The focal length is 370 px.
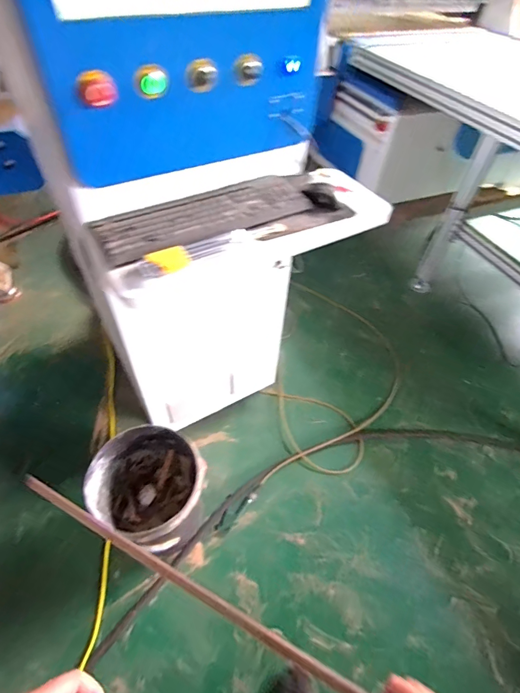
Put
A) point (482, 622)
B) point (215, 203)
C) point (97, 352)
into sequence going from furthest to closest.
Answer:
point (97, 352)
point (482, 622)
point (215, 203)

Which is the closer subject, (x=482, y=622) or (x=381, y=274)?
(x=482, y=622)

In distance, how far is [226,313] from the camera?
118.7 cm

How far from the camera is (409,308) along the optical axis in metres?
2.006

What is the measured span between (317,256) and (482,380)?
0.931m

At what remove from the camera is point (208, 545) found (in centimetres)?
123.0

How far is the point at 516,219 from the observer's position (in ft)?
7.729

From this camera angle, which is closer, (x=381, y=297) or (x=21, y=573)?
(x=21, y=573)

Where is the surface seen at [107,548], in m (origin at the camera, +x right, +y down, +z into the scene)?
(-0.490, 0.648, 1.198)

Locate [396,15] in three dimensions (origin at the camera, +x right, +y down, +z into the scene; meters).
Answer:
(0.762, -1.847, 2.083)

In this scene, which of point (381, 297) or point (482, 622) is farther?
point (381, 297)

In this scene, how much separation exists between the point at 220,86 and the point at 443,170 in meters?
1.815

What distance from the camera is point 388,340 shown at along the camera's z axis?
5.508ft

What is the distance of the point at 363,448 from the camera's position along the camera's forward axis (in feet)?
4.572

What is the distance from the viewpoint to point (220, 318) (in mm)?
1189

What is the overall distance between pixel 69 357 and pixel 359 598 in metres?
1.503

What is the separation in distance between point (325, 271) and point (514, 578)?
142.1cm

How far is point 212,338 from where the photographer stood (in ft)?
3.992

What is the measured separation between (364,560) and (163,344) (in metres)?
0.951

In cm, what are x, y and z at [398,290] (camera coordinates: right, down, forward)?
(75.5, -30.7, 203.5)

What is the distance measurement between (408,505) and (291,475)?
1.361ft

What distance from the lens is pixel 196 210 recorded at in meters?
0.755

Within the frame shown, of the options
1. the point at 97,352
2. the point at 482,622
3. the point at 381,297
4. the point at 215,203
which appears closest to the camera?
the point at 215,203
